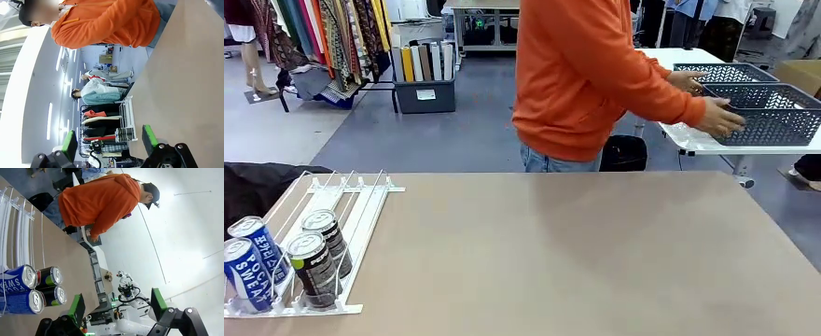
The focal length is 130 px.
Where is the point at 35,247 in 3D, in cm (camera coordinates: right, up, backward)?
(-33.3, 4.6, -45.9)

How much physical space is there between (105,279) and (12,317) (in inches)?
109.27

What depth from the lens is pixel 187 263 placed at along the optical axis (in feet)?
13.167

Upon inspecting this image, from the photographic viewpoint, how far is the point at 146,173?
4.684 m

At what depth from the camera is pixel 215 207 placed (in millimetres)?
3685

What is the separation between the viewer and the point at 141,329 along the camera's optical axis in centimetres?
89.3

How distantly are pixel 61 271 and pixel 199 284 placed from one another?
15.403 ft

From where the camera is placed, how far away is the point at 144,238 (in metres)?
4.526

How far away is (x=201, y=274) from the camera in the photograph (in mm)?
3813

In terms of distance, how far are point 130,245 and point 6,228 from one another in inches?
174.85

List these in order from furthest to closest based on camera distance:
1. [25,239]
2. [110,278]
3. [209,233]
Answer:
[209,233], [110,278], [25,239]

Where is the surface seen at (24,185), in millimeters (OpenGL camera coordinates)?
(-1521, 1240, -1495)

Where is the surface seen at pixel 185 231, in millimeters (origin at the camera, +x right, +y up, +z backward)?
(2618, 1008, -4100)

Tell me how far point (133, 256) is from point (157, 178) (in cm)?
357.2

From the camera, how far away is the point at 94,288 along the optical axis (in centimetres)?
125.9

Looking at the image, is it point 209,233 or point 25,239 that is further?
point 209,233

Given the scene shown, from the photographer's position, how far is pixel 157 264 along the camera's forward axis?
169.74 inches

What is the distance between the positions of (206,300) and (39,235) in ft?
16.976

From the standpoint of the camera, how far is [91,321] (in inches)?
110.68

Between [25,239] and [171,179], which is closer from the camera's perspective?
[25,239]

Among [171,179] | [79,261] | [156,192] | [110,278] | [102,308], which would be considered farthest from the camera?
[171,179]

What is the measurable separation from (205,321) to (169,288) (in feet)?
6.942
